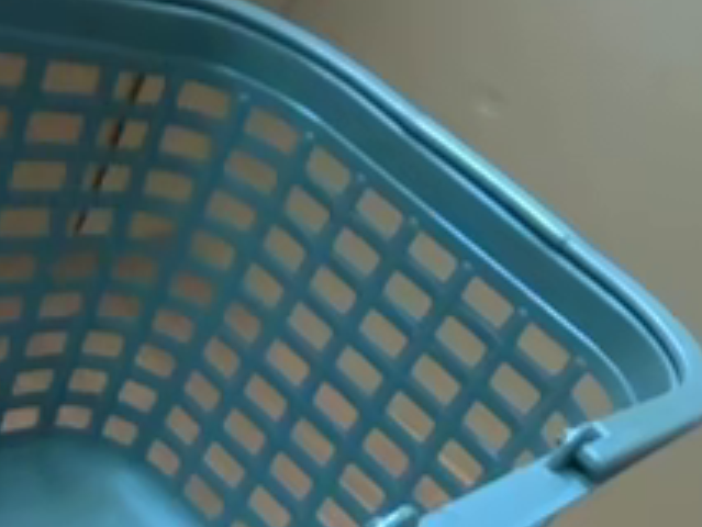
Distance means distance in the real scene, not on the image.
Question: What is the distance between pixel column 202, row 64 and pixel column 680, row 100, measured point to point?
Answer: ~33.6 cm

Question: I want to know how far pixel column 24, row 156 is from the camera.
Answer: ~46.9 cm

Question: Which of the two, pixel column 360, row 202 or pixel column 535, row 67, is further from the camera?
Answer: pixel column 535, row 67

